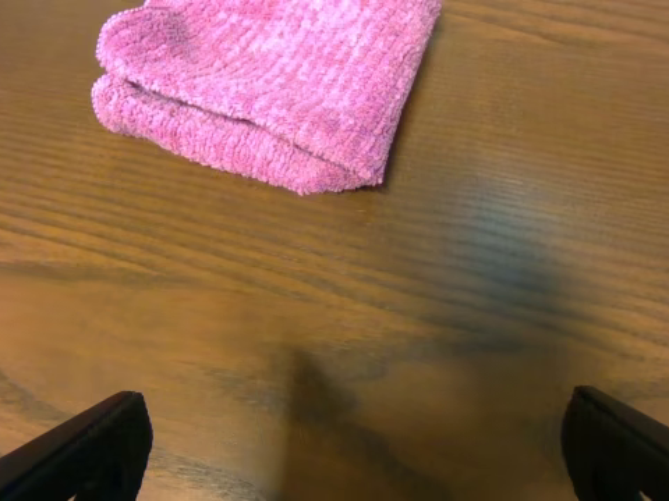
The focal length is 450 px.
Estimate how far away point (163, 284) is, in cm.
19.9
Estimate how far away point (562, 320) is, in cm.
18.2
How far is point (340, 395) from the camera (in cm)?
17.3
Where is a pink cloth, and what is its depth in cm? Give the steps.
Location: (262, 84)
Endpoints: (92, 97), (406, 97)
Size in pixels = 406 − 92 = 314 px
Physical size ≈ 15.2 cm
Distance = focal length × physical size / size in pixels = 450 × 15.2 / 314 = 21.8 cm
